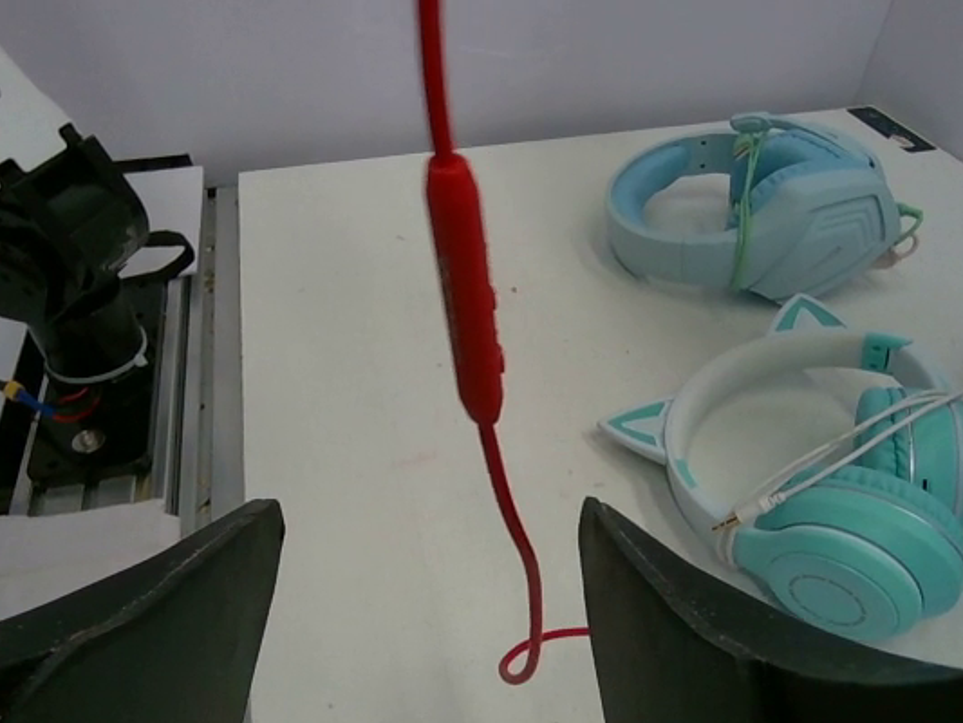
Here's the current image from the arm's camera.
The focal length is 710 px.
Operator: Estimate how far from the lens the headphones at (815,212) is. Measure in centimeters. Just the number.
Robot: 46.7
